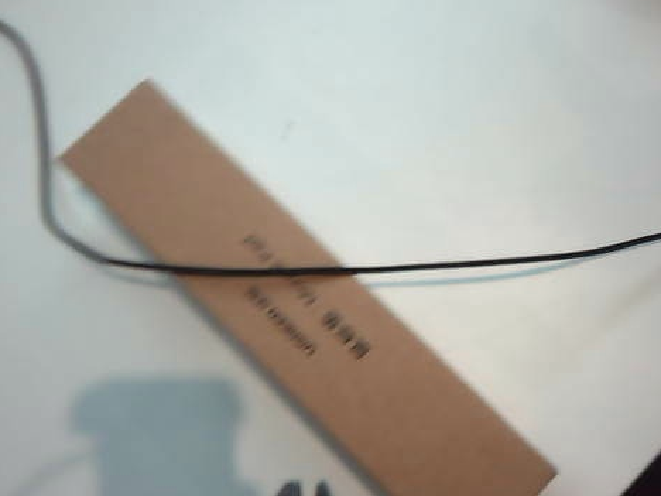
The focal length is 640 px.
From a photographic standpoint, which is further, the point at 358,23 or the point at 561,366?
the point at 358,23

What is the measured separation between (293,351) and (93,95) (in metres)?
0.228

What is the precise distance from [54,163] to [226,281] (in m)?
0.167

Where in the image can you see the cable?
[471, 262]

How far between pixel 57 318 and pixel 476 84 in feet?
0.982

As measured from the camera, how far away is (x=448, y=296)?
0.386 metres

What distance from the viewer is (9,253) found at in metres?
0.409

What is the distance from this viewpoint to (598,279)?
38.1 cm

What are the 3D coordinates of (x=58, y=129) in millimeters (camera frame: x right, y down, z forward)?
(-173, -76, 424)

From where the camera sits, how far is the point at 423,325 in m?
0.383

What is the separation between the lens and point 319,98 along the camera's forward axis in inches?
16.44

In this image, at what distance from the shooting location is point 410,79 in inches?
16.37

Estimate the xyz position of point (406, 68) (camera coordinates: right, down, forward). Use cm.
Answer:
(4.9, -11.7, 41.8)

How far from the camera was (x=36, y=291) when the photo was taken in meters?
0.404

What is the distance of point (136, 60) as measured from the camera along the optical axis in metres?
0.431

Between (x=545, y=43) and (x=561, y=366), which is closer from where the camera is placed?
(x=561, y=366)

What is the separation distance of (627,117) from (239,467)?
32.1 centimetres
